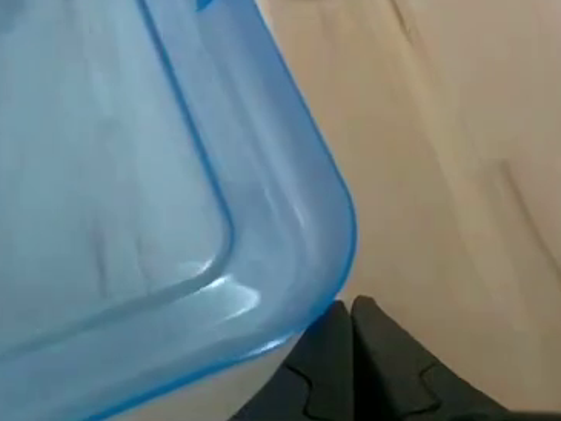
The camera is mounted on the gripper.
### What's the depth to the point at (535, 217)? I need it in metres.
Approx. 0.129m

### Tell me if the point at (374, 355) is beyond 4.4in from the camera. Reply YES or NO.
NO

